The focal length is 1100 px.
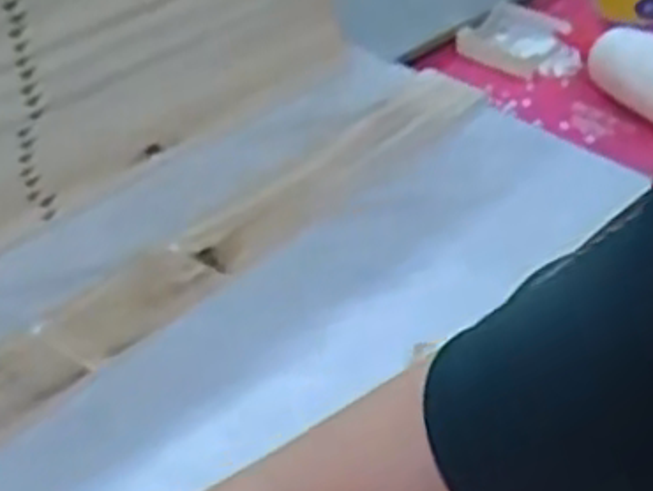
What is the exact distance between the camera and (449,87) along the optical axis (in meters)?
0.838

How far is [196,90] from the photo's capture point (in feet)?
2.490

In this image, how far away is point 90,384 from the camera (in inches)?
22.91

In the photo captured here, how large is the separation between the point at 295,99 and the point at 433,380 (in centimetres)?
55.9

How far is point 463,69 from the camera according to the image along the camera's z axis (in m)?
0.882

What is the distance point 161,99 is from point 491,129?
235 millimetres

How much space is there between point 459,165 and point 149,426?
30.3 cm

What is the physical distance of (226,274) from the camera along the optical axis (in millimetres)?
653

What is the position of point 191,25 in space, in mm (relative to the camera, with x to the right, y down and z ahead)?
(-86, -140, 735)

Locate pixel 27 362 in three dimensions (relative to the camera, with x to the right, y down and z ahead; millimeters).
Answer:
(-156, 62, 592)

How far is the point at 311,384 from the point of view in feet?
1.995

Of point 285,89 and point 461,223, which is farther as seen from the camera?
point 285,89

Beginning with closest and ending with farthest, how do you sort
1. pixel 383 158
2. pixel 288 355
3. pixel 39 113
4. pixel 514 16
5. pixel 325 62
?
pixel 288 355 < pixel 39 113 < pixel 383 158 < pixel 325 62 < pixel 514 16

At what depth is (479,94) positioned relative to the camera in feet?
2.764

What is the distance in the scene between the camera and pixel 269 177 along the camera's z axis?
73.5cm

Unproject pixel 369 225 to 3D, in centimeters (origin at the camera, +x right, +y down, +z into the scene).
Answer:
(2.8, -1.3, 70.1)

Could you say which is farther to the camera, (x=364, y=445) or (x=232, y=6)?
(x=232, y=6)

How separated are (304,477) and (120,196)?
0.472 metres

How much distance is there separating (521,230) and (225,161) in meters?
0.212

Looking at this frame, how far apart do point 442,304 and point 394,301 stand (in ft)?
0.094

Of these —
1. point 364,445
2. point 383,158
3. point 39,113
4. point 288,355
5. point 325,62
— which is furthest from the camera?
point 325,62

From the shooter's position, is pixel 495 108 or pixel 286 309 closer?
pixel 286 309

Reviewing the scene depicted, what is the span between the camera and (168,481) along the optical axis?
0.545 meters
